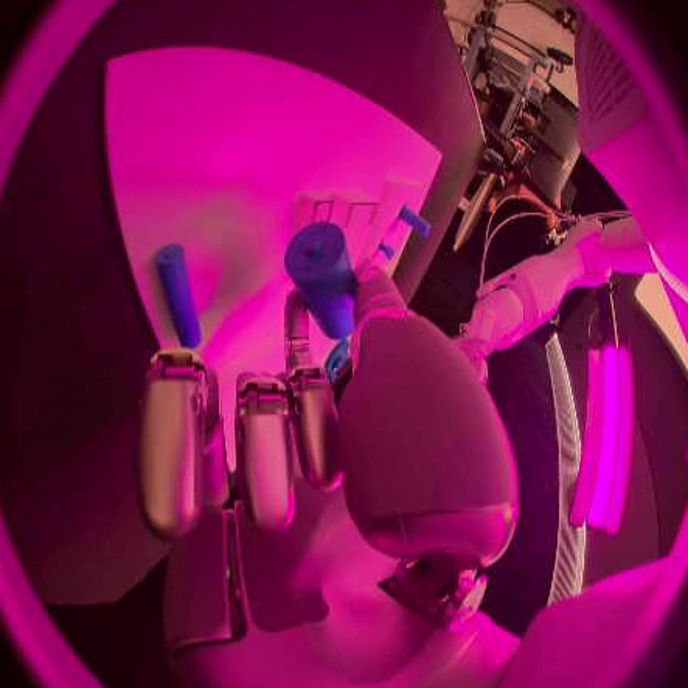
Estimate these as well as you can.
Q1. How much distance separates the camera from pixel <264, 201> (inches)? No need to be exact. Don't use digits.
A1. four inches

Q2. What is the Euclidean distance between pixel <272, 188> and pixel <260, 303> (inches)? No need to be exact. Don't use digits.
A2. three inches

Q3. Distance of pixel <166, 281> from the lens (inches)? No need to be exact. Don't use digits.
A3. three inches

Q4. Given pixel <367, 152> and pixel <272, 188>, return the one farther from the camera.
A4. pixel <367, 152>

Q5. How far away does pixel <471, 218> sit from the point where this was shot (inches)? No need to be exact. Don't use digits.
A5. fifty-six inches

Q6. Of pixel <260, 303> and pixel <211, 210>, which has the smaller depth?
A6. pixel <211, 210>

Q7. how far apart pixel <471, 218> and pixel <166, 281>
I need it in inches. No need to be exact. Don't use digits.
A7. seventy-six inches

